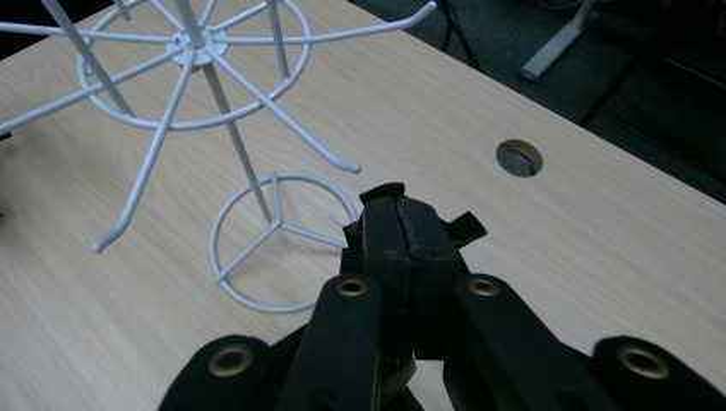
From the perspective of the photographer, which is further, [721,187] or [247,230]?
[721,187]

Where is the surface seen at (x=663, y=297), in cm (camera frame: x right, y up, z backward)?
(26.5, -8.1, -32.5)

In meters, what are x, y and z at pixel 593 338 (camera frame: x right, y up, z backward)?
(0.192, -0.111, -0.308)

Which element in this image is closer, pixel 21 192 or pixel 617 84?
pixel 21 192

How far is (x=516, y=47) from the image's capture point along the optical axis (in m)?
1.444

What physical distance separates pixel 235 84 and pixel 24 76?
9.89 inches

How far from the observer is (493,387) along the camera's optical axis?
0.055 m

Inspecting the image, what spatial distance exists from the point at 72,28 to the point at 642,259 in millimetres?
431

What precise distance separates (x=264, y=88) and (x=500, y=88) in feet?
0.926

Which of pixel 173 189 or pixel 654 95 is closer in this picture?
pixel 173 189

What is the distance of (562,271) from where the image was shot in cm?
33.5

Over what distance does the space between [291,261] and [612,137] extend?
1.288m

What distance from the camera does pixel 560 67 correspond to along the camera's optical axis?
1.389 meters

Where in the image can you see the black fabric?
(468, 226)

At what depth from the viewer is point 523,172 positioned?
0.416 m

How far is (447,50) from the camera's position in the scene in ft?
4.741

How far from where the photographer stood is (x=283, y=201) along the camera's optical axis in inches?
14.39

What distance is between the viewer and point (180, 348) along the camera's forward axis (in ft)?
0.977
